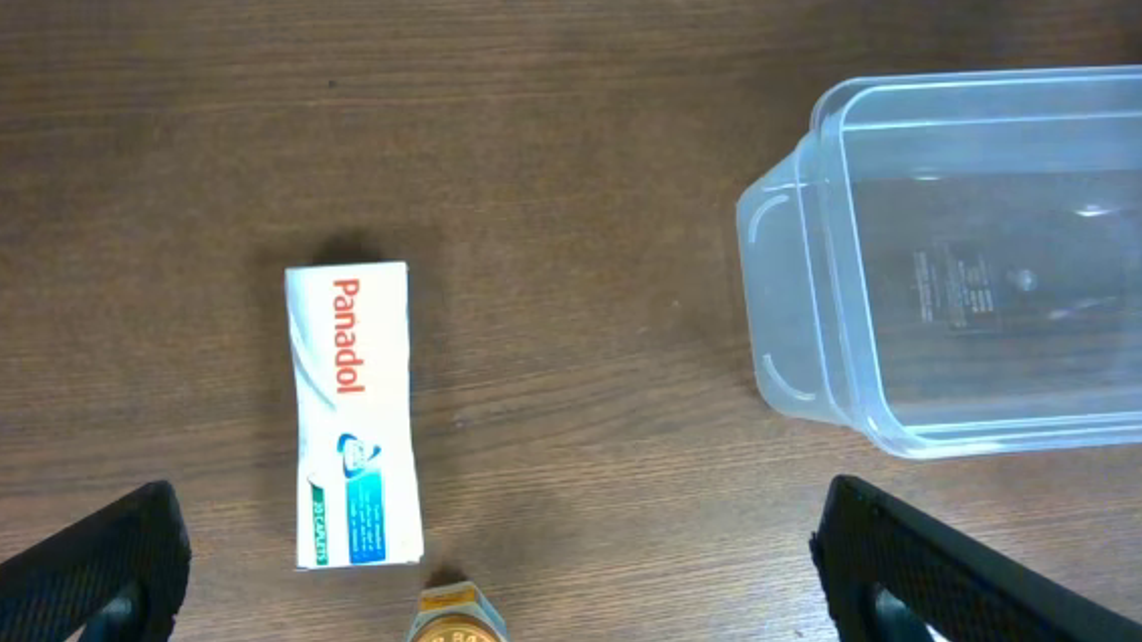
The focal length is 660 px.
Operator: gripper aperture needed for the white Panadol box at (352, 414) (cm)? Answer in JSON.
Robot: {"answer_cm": 4.5}
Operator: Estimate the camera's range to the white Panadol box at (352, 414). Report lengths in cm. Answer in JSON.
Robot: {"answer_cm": 26.2}
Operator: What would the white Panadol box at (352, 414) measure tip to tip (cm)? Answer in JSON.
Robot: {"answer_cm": 11.9}
